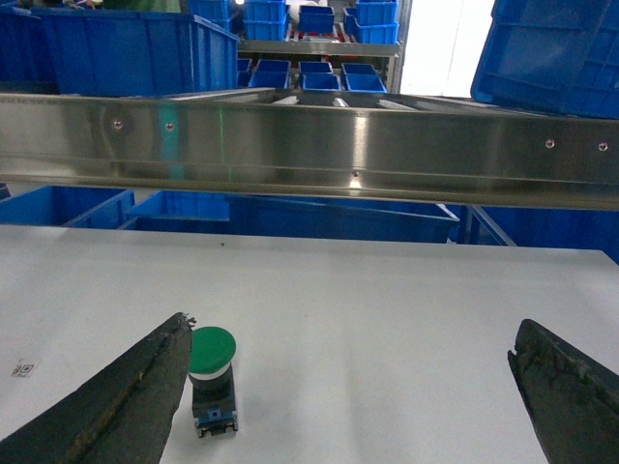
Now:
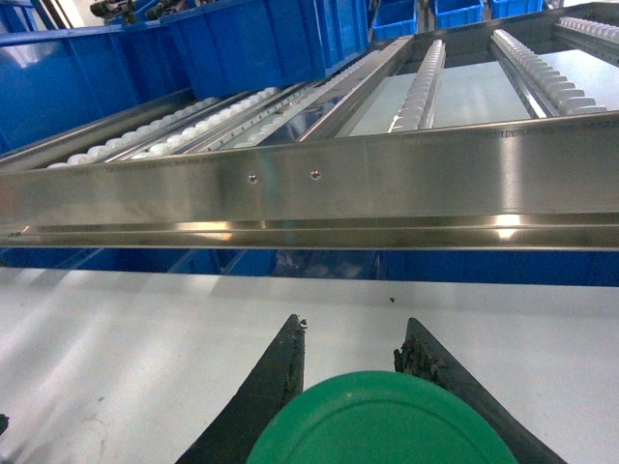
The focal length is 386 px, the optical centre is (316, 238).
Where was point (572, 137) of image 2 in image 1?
[330, 120]
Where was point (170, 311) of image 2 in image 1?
[11, 250]
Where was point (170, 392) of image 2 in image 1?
[5, 303]
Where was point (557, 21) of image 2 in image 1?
[376, 104]
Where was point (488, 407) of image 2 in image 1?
on the gripper
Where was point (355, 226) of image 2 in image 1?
[196, 173]
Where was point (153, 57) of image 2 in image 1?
[16, 44]
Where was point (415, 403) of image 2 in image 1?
on the gripper
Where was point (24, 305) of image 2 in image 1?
out of view
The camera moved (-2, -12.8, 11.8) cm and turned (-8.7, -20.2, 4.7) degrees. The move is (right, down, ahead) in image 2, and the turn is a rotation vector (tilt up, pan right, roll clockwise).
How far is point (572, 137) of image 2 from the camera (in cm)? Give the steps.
In image 1: (330, 120)
Lens distortion: small
Corrected for the turn = (330, 120) rotated by (8.7, 20.2, -4.7) degrees = (466, 32)
Disparity in x = 466 - 572 = -106 px
Pixels from centre = 466 - 316 = 150 px
Depth = (focal length × move right - pixels from centre × move ahead) / disparity = (386 × (-2) - 150 × 11.8) / (-106) = (-772 - 1770) / (-106) = -2542 / (-106) = 24.0 cm
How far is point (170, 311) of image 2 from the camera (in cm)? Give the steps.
In image 1: (11, 250)
Lens distortion: small
Corrected for the turn = (11, 250) rotated by (8.7, 20.2, -4.7) degrees = (189, 209)
Disparity in y = 209 - 311 = -102 px
Pixels from centre = 209 - 238 = -29 px
Depth = (focal length × move down - pixels from centre × move ahead) / disparity = (386 × (-12.8) - (-29) × 11.8) / (-102) = (-4940.8 - (-342.2)) / (-102) = -4598.6 / (-102) = 45.1 cm
